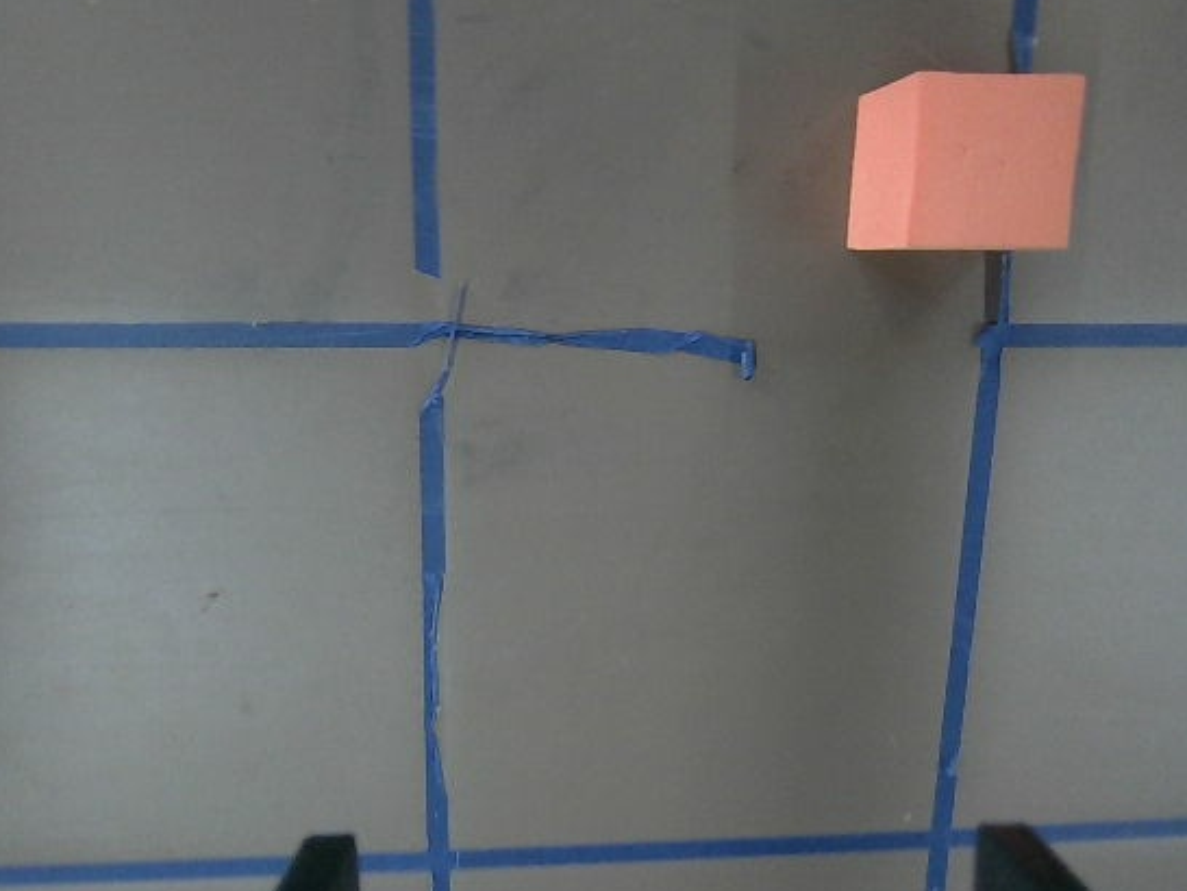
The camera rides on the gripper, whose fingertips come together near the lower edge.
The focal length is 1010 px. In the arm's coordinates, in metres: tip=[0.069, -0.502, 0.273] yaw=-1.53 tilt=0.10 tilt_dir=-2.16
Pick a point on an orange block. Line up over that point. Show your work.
Orange block: at (964, 161)
Where the gripper would land: (564, 523)
Gap right in the picture: about 0.140 m
Gap up in the picture: about 0.135 m
Picture right, in the arm's axes = (cos(yaw), sin(yaw)) = (cos(-1.53), sin(-1.53)) = (0.041, -0.999)
Picture up, in the arm's axes = (-sin(yaw), cos(yaw)) = (0.999, 0.041)
Move = gap right * picture right + gap up * picture up = 0.140 * (0.041, -0.999) + 0.135 * (0.999, 0.041) = (0.141, -0.134) m
Target = tip + move = (0.069, -0.502) + (0.141, -0.134) = (0.210, -0.636) m
Distance to move = sqrt(0.141^2 + (-0.134)^2) = 0.195 m
Lined up before moving (within 0.02 m)? 0.195 >= 0.02, so no
